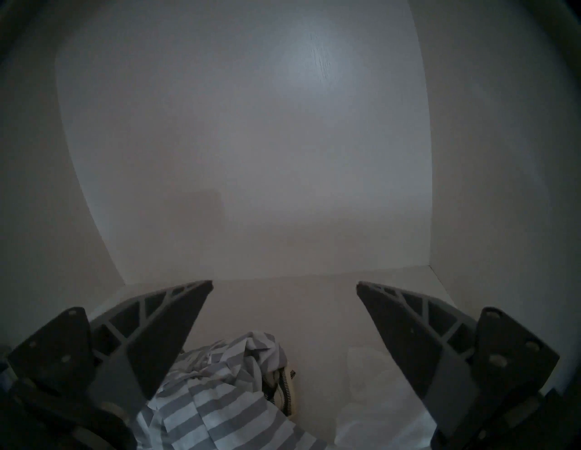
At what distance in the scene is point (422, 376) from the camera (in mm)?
62

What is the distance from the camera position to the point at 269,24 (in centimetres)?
36.3

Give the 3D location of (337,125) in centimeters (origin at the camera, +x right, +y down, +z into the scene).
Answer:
(9.6, -18.4, 41.5)

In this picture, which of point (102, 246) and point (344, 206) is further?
point (102, 246)

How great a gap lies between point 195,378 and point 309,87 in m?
0.497

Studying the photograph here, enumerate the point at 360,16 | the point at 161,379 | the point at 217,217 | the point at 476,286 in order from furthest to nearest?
the point at 217,217 → the point at 360,16 → the point at 476,286 → the point at 161,379

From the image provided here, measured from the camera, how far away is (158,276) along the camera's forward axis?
2.160 ft

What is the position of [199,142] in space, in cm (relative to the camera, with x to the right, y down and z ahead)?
(-19.5, -17.5, 47.6)

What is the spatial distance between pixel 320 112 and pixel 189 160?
1.016ft

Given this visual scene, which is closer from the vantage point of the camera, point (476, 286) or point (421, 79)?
point (476, 286)

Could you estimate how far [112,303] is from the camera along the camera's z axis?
23.83 inches

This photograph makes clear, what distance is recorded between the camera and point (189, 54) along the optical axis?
0.406 meters

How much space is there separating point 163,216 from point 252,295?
31.5 centimetres

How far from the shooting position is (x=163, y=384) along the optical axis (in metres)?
0.239

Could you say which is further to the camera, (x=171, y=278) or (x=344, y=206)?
(x=171, y=278)

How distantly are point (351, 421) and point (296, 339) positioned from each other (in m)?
0.193

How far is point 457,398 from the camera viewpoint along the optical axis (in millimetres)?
46

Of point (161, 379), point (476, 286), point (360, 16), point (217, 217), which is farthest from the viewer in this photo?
point (217, 217)

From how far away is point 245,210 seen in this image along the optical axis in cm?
51.8

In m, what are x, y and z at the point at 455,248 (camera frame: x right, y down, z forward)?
(0.298, 0.048, 0.358)

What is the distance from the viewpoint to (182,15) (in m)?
0.374

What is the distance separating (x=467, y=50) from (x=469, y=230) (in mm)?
257

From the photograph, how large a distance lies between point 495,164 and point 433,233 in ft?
0.811
